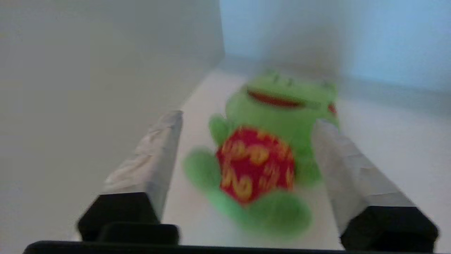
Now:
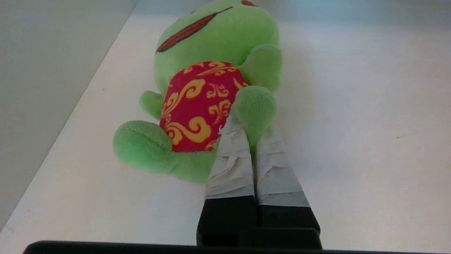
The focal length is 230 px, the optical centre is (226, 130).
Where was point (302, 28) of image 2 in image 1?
[368, 104]
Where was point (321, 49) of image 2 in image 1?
[386, 128]
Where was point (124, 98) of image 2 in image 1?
[197, 137]
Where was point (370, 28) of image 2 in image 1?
[441, 116]
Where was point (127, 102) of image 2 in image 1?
[199, 141]
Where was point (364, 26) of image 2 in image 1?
[434, 113]
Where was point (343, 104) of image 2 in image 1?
[406, 187]
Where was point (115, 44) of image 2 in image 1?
[197, 90]
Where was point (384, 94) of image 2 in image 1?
out of view
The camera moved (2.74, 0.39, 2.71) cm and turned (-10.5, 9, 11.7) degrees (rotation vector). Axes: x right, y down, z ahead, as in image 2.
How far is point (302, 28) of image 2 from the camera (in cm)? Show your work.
Same point in image 1: (368, 104)
Lens distortion: small
With the camera's turn undone = (368, 104) rotated by (10.5, -9, -11.7) degrees = (316, 40)
Shift in x = 316 - 302 = 14 px
Pixels from centre = 316 - 226 = 90 px
Depth = (focal length * move right - pixels from centre * move ahead) / shift = (230 * 2.74 - 90 * 2.71) / 14 = (630.2 - 243.9) / 14 = 386.3 / 14 = 27.6 cm
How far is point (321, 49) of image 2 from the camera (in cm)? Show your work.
Same point in image 1: (386, 128)
Lens distortion: small
With the camera's turn undone = (386, 128) rotated by (10.5, -9, -11.7) degrees = (334, 60)
Shift in x = 334 - 321 = 13 px
Pixels from centre = 334 - 226 = 108 px
Depth = (focal length * move right - pixels from centre * move ahead) / shift = (230 * 2.74 - 108 * 2.71) / 13 = (630.2 - 292.68) / 13 = 337.52 / 13 = 26.0 cm
